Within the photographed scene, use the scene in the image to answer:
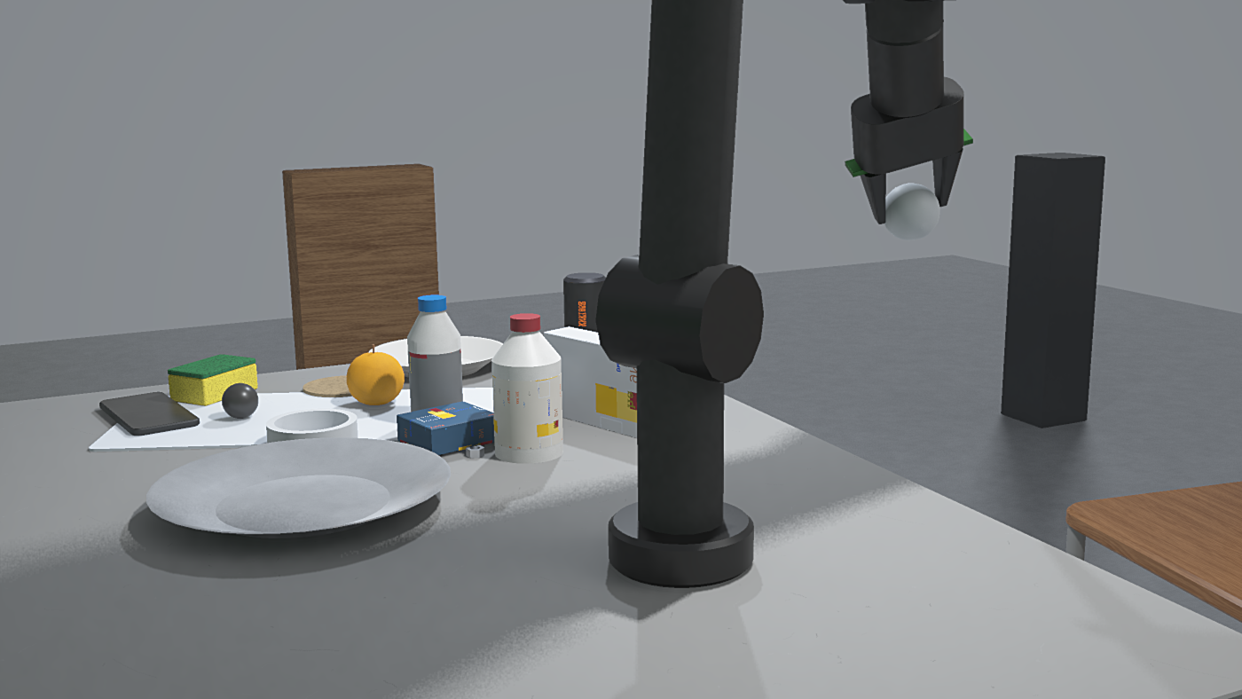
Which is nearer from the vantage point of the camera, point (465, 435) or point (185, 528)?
point (185, 528)

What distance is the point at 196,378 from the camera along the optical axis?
1485mm

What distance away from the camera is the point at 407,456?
1.238 metres

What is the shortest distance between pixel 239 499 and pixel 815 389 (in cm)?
351.5

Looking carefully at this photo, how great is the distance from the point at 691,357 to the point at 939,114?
0.412m

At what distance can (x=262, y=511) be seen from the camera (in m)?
1.137

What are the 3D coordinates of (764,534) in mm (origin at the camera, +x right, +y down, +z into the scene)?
(120, 155, 1078)

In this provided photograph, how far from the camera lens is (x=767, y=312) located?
588.0 cm

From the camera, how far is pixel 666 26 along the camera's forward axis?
92.4 centimetres

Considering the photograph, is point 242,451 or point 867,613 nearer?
point 867,613

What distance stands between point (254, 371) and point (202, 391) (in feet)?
0.271

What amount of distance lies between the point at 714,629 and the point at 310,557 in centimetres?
34.8

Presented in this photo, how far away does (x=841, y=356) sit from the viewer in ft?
16.480

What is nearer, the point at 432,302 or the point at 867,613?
the point at 867,613

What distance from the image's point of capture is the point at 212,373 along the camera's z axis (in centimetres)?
149.0

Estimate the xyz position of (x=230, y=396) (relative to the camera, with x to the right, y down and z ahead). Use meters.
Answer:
(-0.430, 0.051, 1.415)

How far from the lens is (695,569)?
0.965 m
